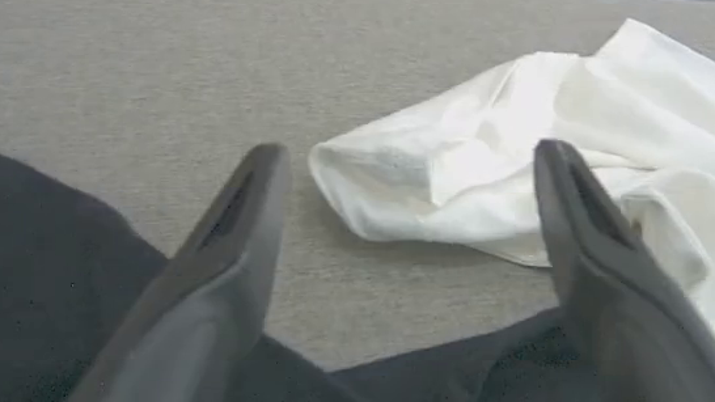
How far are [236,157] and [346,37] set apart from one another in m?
0.116

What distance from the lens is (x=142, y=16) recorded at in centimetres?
33.0

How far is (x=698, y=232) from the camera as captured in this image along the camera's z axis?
0.879 ft

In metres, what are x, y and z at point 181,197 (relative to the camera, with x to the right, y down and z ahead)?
(-0.066, -0.002, 0.245)

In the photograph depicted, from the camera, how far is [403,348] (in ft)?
0.714

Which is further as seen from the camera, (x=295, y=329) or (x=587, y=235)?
(x=295, y=329)

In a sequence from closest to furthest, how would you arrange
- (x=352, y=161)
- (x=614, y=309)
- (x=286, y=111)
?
(x=614, y=309), (x=352, y=161), (x=286, y=111)

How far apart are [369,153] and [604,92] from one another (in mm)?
136

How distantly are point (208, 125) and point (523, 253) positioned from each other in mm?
139

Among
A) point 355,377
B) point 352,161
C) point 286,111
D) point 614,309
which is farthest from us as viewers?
point 286,111

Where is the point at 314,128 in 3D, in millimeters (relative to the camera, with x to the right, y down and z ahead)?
(-19, -32, 282)

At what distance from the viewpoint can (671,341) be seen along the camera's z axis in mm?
76

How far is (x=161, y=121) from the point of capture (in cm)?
27.2

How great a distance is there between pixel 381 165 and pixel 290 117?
6.9 centimetres

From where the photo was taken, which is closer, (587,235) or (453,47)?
(587,235)

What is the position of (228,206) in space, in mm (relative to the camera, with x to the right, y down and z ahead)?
(-20, 0, 99)

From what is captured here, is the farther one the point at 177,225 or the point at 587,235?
the point at 177,225

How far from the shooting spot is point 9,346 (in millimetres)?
199

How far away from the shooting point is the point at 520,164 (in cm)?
26.8

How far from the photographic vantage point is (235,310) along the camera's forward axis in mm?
87

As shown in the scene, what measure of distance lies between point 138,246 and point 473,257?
0.396ft

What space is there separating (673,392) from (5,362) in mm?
186

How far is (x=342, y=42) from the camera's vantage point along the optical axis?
339mm
